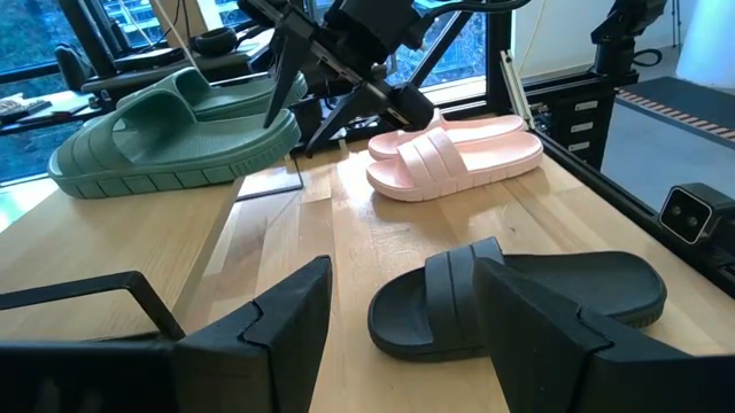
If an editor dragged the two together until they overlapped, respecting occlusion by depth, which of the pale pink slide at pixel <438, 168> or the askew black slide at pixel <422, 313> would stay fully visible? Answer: the askew black slide
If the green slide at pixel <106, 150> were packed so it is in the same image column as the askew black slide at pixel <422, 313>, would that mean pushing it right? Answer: yes
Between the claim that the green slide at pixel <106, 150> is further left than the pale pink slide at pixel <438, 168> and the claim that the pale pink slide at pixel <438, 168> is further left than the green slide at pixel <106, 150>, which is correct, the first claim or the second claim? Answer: the first claim
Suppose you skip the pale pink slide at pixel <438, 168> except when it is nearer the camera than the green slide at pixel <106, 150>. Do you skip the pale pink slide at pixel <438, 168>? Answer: yes
